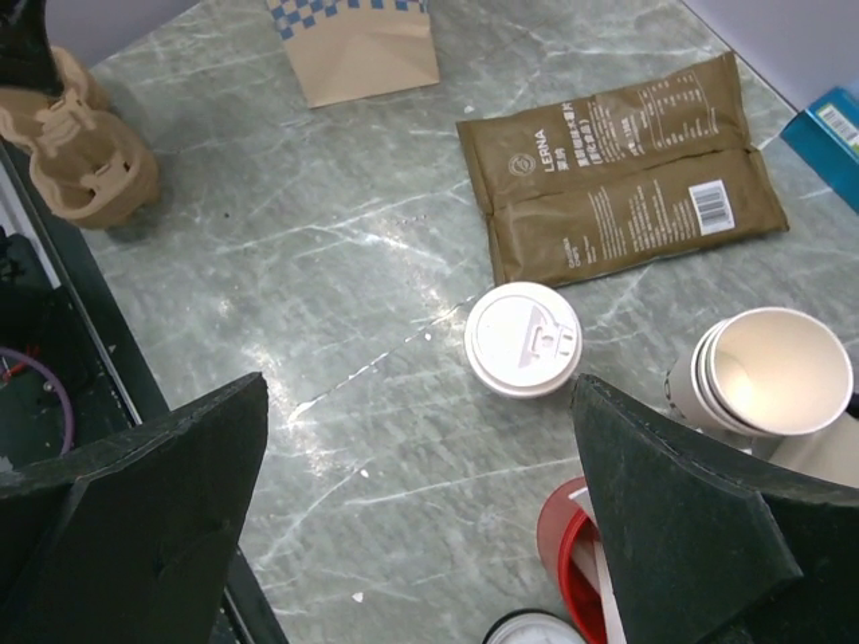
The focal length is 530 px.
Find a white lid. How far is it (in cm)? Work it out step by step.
Location: (524, 329)
Edges: (466, 340), (581, 340)
Size in the image = 581 - 466 = 115 px
True size ≈ 8.5 cm
Depth = focal length × true size / size in the image = 530 × 8.5 / 115 = 39.2 cm
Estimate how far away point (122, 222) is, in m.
0.582
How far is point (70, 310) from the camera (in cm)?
56.2
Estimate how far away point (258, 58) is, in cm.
61.9
